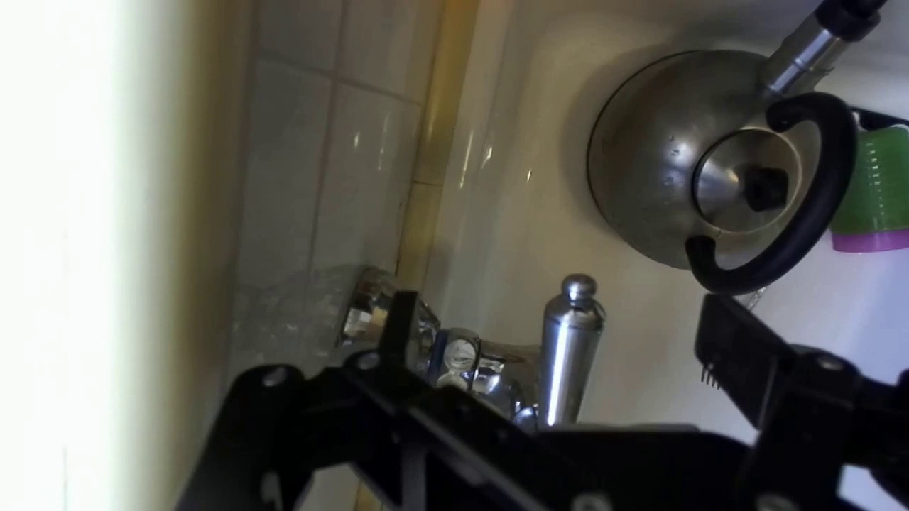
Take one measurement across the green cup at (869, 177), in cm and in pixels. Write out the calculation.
Physical span ≈ 10.3 cm
Opposite edges: (869, 131), (869, 251)
Apparent span = 251 - 131 = 120 px
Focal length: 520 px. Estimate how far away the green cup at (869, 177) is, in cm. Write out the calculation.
Depth = focal length × physical span / apparent span = 520 × 10.3 / 120 = 44.6 cm
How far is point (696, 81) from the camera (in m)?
0.391
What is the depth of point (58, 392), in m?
0.095
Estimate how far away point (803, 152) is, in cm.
37.3
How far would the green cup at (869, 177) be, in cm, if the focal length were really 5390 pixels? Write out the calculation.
Depth = focal length × physical span / apparent span = 5390 × 10.3 / 120 = 462.6 cm
